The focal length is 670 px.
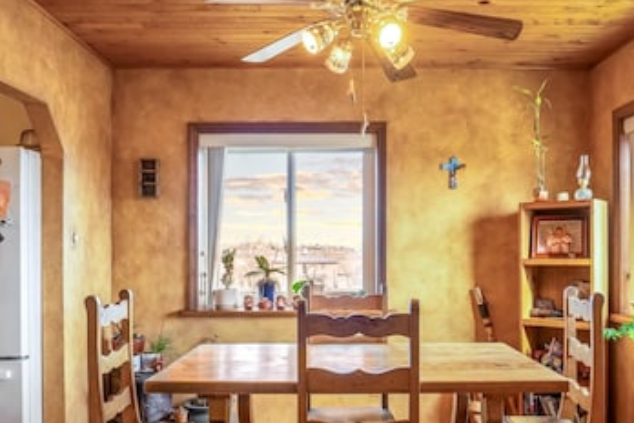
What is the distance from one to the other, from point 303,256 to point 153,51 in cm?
157

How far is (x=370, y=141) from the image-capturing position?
14.6 ft

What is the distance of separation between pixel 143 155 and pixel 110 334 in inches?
75.0

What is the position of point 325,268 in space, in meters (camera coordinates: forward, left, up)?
(4.53, -0.06, -0.39)

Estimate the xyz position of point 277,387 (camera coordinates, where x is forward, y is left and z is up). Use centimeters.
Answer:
(226, 13, -60)

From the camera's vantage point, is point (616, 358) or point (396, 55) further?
point (616, 358)

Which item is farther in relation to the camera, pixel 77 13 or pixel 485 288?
pixel 485 288

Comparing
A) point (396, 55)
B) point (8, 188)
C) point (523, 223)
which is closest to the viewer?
point (396, 55)

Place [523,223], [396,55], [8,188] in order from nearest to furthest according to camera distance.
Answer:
[396,55] → [8,188] → [523,223]

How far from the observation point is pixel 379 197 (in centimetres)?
443

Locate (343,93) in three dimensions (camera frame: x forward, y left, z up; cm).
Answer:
(445, -18, 76)

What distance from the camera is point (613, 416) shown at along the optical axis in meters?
3.92

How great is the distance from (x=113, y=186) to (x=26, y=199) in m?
1.01

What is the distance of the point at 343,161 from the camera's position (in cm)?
456

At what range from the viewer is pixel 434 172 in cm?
441

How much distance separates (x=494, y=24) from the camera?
232cm

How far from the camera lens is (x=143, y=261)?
14.6ft

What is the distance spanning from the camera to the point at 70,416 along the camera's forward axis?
3692mm

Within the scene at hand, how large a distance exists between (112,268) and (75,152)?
0.90m

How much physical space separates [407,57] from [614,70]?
210 cm

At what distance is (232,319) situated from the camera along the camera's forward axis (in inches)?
172

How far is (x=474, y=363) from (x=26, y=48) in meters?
2.53

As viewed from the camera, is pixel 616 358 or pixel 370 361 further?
pixel 616 358
